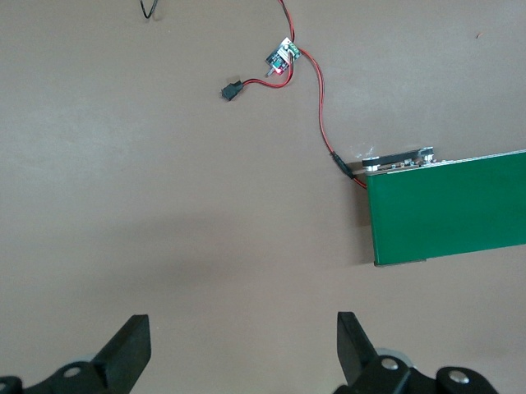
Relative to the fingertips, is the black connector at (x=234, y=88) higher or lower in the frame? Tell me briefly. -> The black connector at (x=234, y=88) is higher in the frame.
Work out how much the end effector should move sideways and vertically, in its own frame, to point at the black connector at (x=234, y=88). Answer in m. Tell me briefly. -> Go 0.042 m left and 0.218 m up.
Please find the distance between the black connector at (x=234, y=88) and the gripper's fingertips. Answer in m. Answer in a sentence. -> The gap from the gripper tips to the black connector at (x=234, y=88) is around 0.448 m.
